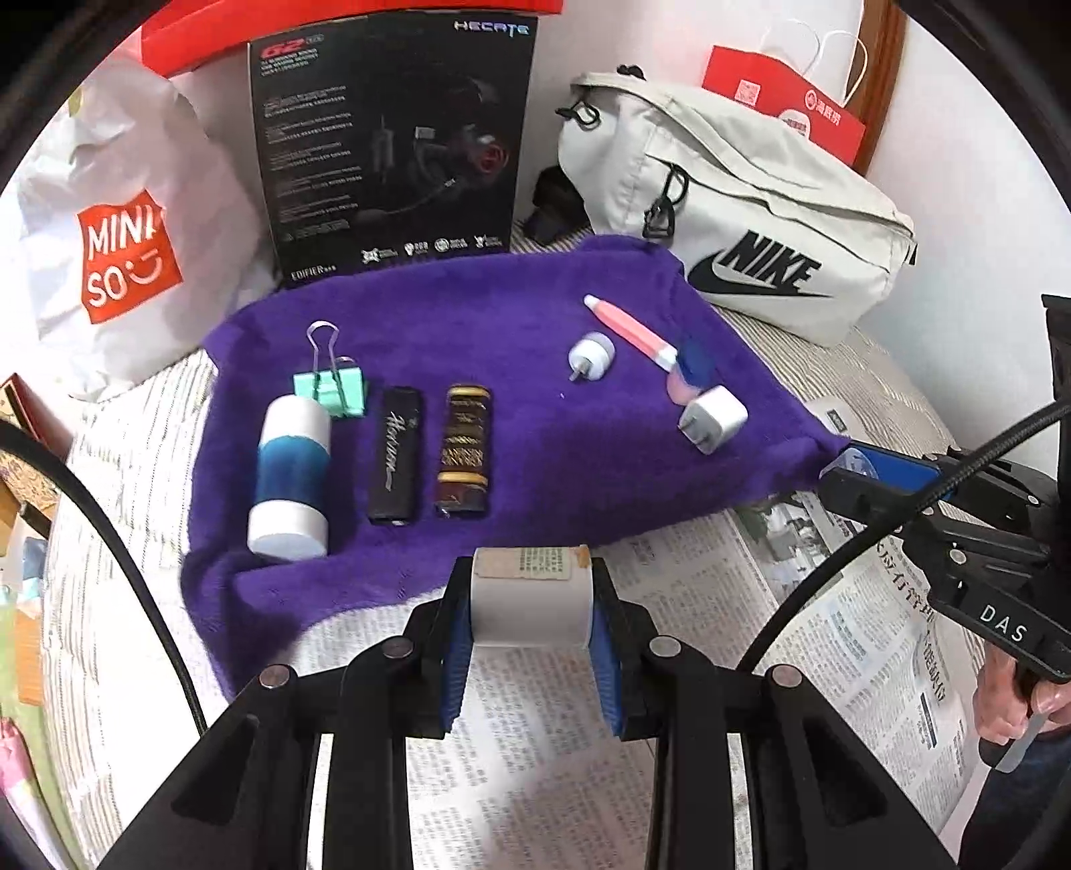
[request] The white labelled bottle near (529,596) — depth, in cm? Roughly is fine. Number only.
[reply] 10
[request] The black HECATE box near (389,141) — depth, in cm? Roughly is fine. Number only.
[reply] 22
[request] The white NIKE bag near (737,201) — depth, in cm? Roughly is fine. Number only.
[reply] 25
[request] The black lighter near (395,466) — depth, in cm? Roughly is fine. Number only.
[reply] 19
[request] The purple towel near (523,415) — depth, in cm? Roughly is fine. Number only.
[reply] 23
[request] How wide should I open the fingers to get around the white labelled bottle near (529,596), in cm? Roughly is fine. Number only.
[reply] 3
